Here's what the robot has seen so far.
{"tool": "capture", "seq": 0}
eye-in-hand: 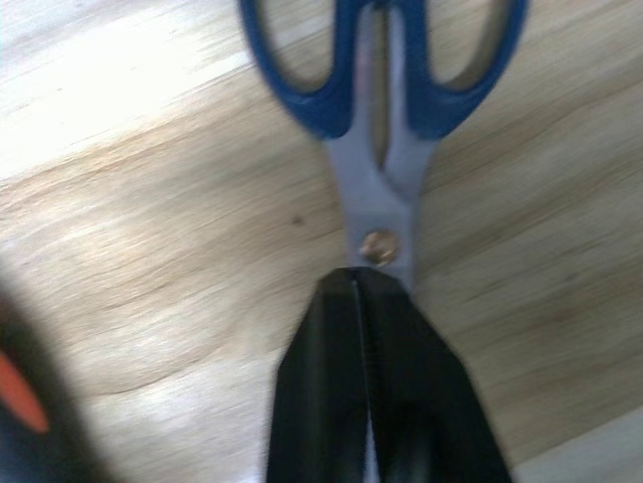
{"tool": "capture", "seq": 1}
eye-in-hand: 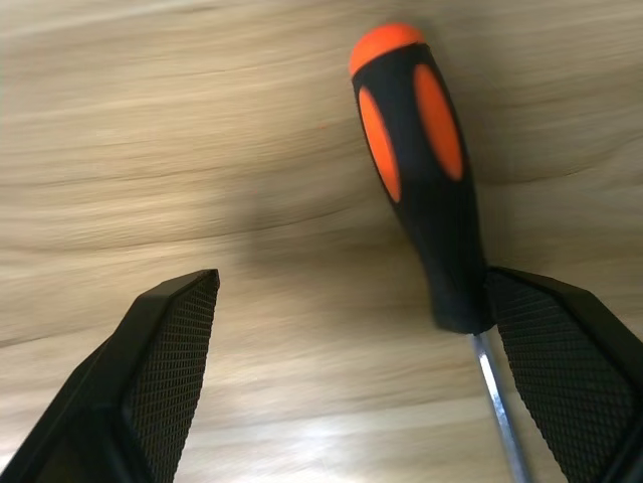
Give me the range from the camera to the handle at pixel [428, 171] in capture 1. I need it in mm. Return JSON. {"result_mm": 97}
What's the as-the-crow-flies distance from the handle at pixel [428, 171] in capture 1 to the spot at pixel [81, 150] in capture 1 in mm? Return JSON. {"result_mm": 111}
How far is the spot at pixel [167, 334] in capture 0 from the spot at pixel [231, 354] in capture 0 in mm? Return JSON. {"result_mm": 20}
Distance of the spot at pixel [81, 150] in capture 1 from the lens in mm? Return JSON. {"result_mm": 129}
